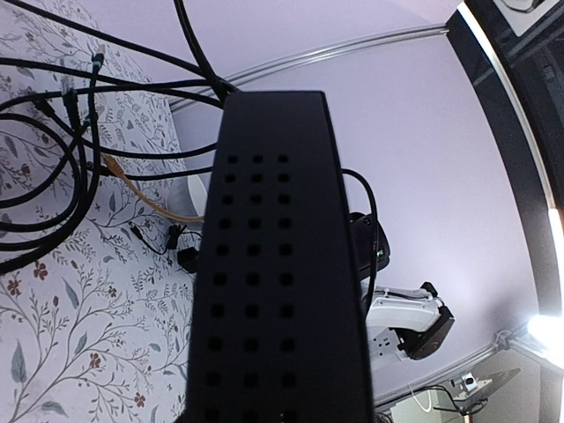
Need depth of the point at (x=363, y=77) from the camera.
The camera is 81.7 cm from the point at (x=363, y=77).
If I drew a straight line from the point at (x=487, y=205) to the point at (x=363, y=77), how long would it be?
The distance is about 54.9 cm.
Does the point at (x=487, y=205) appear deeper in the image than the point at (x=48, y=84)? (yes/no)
Yes.
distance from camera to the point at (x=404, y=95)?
Around 81.0 cm.
